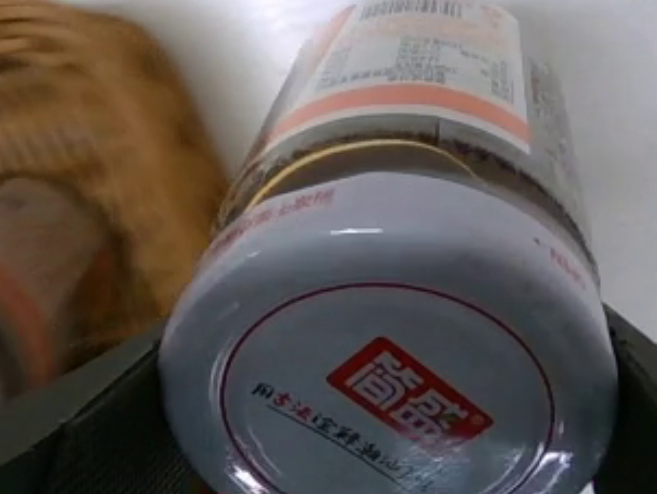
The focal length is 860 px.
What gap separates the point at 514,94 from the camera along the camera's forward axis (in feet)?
0.49

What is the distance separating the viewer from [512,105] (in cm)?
14.3

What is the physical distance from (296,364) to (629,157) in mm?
190

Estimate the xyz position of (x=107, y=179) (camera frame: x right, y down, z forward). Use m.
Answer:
(-0.071, -0.022, 0.288)

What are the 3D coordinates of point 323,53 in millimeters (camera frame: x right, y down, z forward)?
(-1, -38, 168)

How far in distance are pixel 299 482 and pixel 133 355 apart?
3.0 cm

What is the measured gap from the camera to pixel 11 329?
228mm

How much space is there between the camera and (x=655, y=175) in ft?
0.88

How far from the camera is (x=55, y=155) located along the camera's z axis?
28.6cm

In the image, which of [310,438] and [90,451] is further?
[310,438]

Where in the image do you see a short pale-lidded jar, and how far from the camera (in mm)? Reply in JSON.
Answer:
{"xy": [392, 116], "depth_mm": 129}

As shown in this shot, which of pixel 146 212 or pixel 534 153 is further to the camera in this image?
pixel 146 212

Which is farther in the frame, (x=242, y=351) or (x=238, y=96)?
(x=238, y=96)

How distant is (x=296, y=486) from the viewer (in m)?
0.13

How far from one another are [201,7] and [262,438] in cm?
18.1

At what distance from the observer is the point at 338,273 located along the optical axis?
107 millimetres

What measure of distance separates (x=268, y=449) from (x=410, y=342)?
28mm

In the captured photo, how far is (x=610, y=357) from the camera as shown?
0.11 metres
